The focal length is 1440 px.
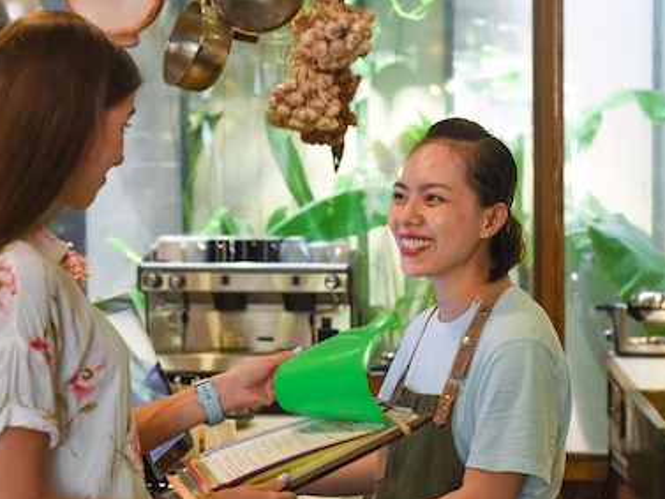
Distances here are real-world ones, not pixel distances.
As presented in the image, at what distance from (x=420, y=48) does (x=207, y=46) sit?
1.89 metres

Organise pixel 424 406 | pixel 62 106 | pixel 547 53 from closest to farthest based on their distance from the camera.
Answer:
pixel 62 106 < pixel 424 406 < pixel 547 53

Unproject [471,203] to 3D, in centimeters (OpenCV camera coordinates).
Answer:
(21, -7, 217)

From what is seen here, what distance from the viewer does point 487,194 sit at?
2187mm

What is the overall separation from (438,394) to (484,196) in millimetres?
307

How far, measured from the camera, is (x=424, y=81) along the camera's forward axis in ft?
17.7

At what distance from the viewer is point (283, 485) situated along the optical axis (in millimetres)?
1841

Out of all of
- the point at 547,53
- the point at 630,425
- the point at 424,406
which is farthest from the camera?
the point at 547,53

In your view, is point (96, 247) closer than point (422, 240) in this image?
No

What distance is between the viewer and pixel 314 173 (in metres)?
5.42

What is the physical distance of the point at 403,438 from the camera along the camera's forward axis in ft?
6.83

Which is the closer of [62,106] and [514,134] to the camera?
[62,106]

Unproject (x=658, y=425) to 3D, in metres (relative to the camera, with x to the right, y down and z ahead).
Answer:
(0.85, 0.46, 3.77)

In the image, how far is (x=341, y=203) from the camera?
17.7 feet

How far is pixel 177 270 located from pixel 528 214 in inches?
51.2

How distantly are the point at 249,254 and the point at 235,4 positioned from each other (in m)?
1.67

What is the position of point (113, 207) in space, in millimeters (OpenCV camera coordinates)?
(-838, -162, 5520)

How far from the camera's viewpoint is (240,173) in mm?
5472

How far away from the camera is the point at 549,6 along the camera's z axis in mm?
5147

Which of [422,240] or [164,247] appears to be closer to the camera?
[422,240]

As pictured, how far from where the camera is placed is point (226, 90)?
5449mm

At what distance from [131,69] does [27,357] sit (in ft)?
1.23

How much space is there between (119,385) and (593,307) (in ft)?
12.6
